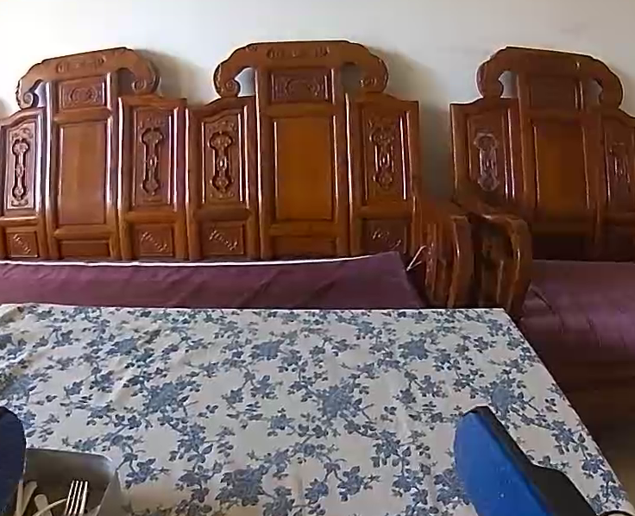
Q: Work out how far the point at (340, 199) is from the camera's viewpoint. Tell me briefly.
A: It's 1.57 m away.
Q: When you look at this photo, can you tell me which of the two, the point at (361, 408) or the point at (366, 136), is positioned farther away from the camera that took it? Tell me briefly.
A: The farther one is the point at (366, 136).
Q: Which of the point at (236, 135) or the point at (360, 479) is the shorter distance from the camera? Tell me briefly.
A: The nearer one is the point at (360, 479).
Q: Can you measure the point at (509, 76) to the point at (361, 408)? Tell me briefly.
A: Around 1.28 m.
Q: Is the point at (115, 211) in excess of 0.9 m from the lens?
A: Yes
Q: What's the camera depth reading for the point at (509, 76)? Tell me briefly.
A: It's roughly 1.53 m from the lens.
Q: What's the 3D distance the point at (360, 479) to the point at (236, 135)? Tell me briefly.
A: Roughly 1.23 m.
